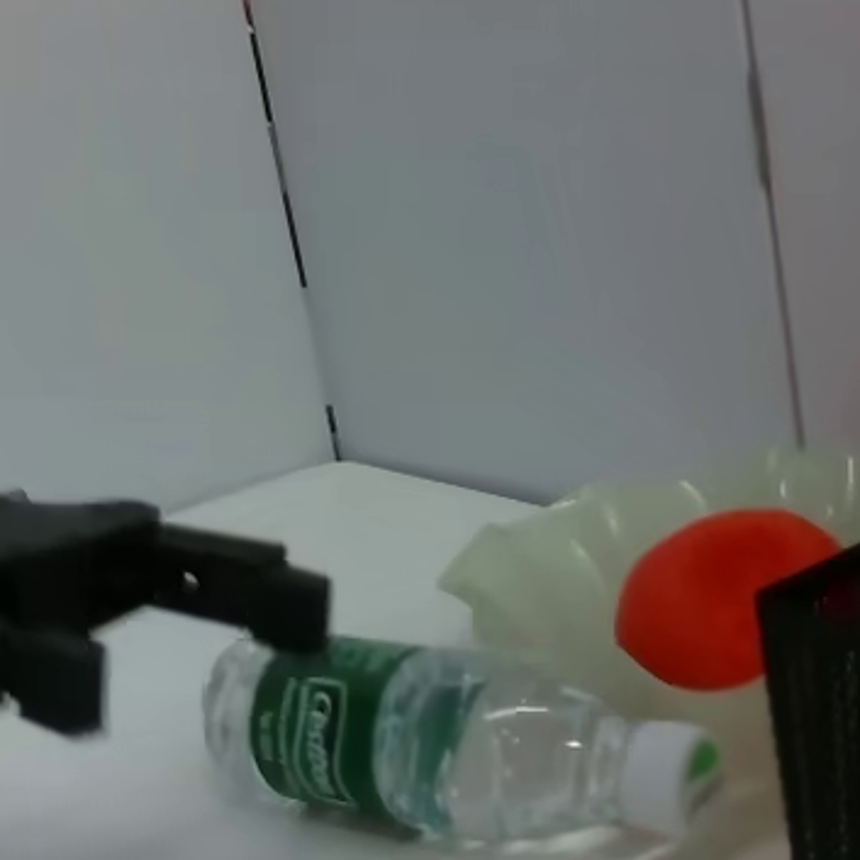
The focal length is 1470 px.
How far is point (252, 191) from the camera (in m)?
0.953
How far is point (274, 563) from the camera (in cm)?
38.8
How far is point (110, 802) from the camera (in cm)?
57.3
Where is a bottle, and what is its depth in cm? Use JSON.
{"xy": [456, 746], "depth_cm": 45.9}
